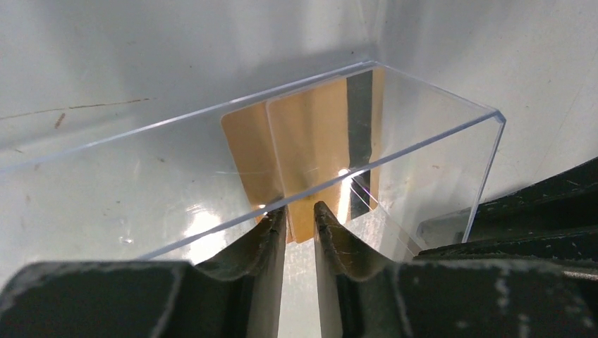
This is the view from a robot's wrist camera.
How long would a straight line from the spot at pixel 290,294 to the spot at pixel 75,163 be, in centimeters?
15.6

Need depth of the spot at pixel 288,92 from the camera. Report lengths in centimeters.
12.7

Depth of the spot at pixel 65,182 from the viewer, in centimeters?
11.2

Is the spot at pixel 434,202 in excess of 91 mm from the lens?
yep

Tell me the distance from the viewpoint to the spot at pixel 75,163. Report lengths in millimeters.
110

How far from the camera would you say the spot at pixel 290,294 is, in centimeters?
21.2

